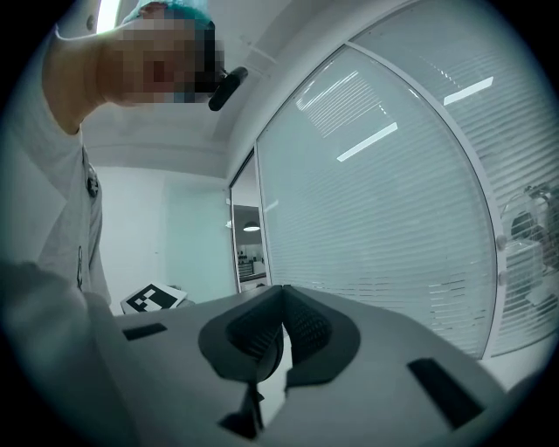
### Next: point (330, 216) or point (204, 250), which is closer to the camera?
Point (330, 216).

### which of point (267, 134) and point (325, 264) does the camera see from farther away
Point (267, 134).

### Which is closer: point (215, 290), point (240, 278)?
Point (215, 290).

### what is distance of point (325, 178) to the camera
0.613 m.

